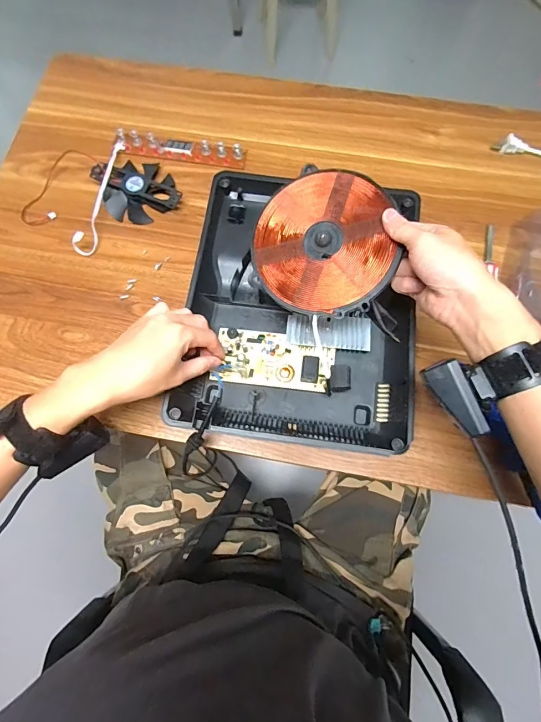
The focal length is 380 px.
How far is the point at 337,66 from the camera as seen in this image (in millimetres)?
1712

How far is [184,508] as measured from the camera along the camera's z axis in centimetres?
60.3

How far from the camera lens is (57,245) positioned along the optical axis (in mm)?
552

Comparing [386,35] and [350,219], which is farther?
[386,35]

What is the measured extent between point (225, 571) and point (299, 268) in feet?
1.429

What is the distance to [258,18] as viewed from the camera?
169.3 cm

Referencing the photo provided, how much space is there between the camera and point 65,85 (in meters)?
0.637

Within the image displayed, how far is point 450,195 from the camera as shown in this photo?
1.875ft

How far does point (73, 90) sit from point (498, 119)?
2.288 ft

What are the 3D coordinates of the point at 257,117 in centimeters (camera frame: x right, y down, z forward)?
(-2.1, -38.9, 61.3)

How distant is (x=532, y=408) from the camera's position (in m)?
0.299

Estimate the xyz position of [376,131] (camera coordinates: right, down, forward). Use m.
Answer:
(0.169, -0.368, 0.615)

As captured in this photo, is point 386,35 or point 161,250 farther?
point 386,35

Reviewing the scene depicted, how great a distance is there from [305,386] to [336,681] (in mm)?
266

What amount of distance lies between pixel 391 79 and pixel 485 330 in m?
1.996

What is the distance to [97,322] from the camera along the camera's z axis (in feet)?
1.695

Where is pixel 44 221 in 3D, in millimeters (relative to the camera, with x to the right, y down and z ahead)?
(-332, -205, 563)

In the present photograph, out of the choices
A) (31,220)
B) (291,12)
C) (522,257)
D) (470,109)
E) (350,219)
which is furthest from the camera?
(291,12)

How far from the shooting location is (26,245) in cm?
55.5

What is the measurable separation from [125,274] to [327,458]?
36.9 centimetres

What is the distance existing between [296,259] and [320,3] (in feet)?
6.158

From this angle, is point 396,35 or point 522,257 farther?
point 396,35

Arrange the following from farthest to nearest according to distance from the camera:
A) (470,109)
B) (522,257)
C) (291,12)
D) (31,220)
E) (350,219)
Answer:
1. (291,12)
2. (470,109)
3. (31,220)
4. (522,257)
5. (350,219)
